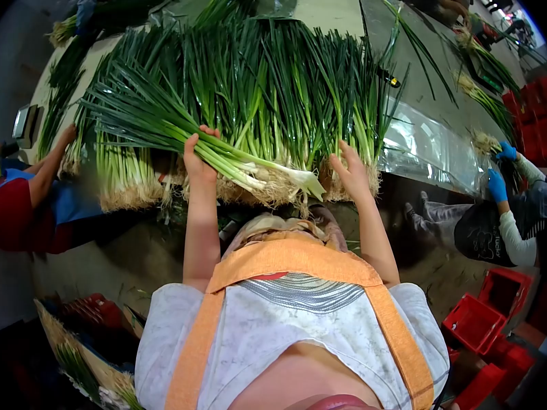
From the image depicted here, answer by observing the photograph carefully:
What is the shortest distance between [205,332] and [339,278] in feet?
0.559

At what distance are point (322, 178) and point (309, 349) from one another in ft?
1.583

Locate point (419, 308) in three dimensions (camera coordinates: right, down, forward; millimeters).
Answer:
(217, 152, 228)

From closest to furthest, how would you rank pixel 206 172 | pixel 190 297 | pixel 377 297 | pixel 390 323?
pixel 390 323
pixel 377 297
pixel 190 297
pixel 206 172

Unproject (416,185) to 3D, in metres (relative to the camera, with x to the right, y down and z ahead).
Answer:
(1.099, -0.146, 1.347)

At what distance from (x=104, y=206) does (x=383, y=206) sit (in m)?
1.688

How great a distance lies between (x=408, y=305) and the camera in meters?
0.245

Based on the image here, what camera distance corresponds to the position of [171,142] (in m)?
0.378

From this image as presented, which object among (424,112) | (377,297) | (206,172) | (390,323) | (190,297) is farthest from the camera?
(424,112)

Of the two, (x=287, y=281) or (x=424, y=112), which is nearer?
(x=287, y=281)

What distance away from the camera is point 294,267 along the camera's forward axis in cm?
25.4

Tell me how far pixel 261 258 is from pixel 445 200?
69.54 inches

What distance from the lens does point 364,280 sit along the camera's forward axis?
243mm

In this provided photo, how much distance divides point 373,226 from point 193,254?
366 millimetres

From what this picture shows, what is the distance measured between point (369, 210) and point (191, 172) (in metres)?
0.370

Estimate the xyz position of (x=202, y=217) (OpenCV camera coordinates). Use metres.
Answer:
(-0.138, 0.025, 0.394)

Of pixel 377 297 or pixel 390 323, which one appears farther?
pixel 377 297

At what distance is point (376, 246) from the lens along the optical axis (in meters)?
0.398

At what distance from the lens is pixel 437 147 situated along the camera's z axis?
607 millimetres

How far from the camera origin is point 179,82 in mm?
607

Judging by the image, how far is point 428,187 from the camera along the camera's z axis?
1.302 meters

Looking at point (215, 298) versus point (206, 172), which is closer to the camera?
point (215, 298)

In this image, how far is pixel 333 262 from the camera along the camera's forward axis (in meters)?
0.269
